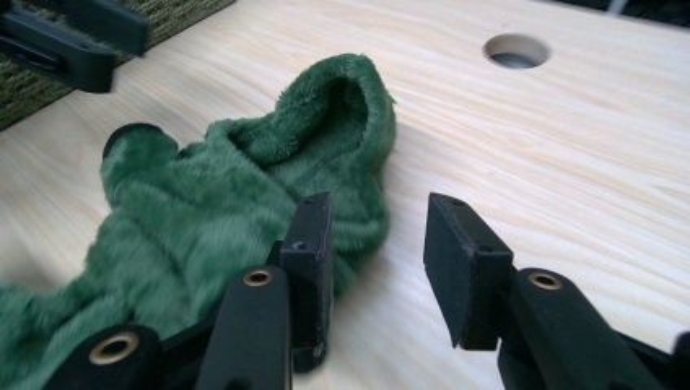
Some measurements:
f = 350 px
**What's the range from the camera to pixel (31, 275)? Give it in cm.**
20.6 cm from the camera.

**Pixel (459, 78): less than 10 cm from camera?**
No

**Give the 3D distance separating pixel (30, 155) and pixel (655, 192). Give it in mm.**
They're about 421 mm apart.

